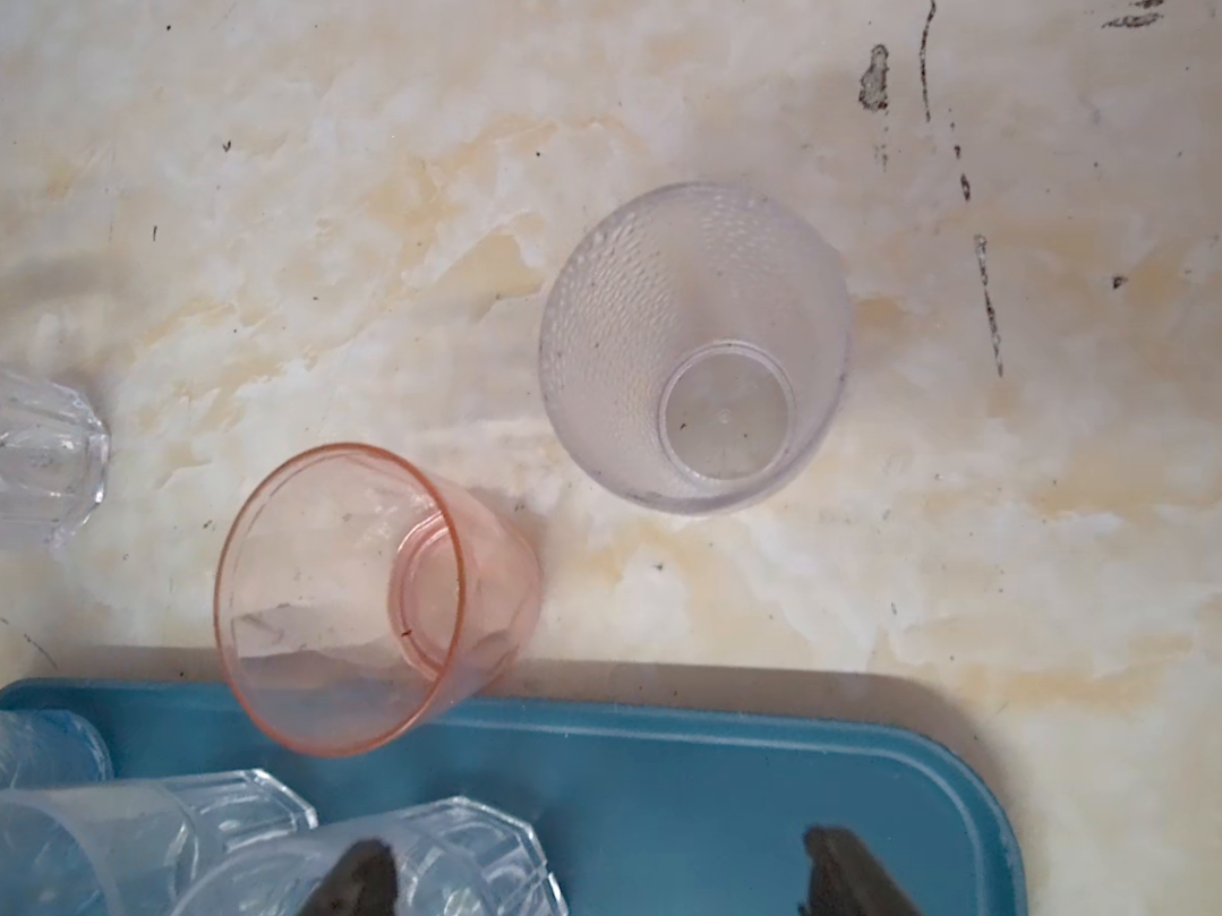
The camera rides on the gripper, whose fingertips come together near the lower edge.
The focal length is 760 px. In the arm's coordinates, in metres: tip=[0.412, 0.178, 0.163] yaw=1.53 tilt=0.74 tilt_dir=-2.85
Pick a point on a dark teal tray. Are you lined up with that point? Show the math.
Dark teal tray: pixel (672, 804)
Spot straight below the gripper: (731, 764)
Offset right in the image ≈ -0.019 m
Offset up in the image ≈ -0.012 m
Image right, in the arm's axes = (cos(yaw), sin(yaw)) = (cos(1.53), sin(1.53)) = (0.041, 0.999)
Image up, in the arm's axes = (-sin(yaw), cos(yaw)) = (-0.999, 0.041)
Move = offset right · image right + offset up · image up = -0.019 · (0.041, 0.999) + (-0.012) · (-0.999, 0.041) = (0.011, -0.019) m
New position = tip + move = (0.412, 0.178) + (0.011, -0.019) = (0.423, 0.159) m
Distance to move = √(0.011² + (-0.019)²) = 0.022 m
Lined up (within 0.02 m)? 0.022 ≥ 0.02, so no
